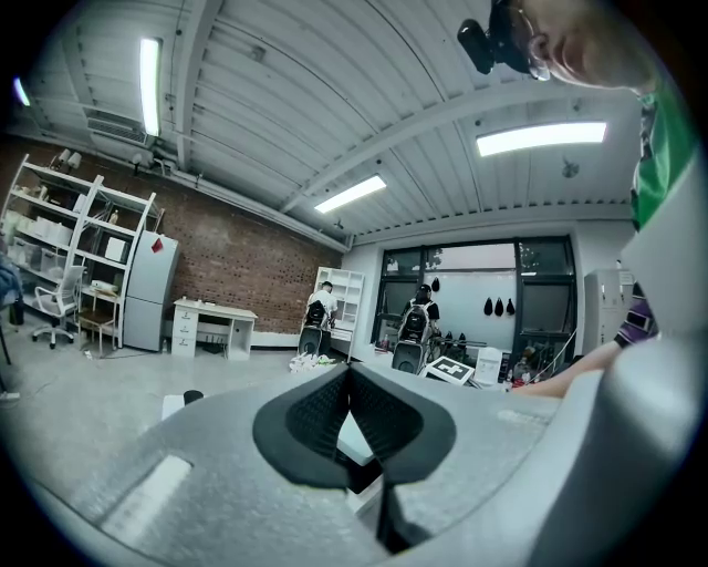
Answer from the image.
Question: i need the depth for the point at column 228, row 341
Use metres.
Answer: 2.217 metres

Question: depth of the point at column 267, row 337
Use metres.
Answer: 3.097 metres

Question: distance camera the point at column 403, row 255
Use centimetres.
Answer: 361.6 centimetres

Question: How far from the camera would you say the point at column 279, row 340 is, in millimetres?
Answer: 3279 millimetres

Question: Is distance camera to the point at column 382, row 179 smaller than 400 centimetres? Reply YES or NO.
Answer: YES

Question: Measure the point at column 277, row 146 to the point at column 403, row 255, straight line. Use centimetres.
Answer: 306.3 centimetres

